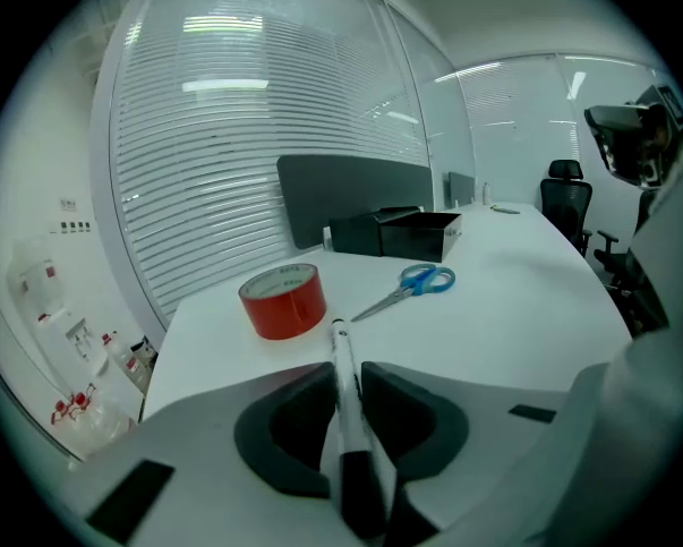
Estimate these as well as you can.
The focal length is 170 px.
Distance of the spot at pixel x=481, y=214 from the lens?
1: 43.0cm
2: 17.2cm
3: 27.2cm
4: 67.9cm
4
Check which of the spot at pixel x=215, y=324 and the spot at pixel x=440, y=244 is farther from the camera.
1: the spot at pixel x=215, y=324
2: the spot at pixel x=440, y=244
2
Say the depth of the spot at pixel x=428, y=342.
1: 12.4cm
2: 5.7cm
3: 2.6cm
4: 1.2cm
1
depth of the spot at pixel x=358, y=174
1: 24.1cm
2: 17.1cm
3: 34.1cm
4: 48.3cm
4
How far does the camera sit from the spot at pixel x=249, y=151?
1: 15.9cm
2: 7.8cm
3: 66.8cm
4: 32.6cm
4
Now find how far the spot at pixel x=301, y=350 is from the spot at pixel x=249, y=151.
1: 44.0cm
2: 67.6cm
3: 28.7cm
1
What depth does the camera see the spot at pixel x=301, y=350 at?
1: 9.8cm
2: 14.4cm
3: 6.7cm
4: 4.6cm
2
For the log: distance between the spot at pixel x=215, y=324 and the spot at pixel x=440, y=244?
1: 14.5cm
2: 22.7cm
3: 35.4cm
3
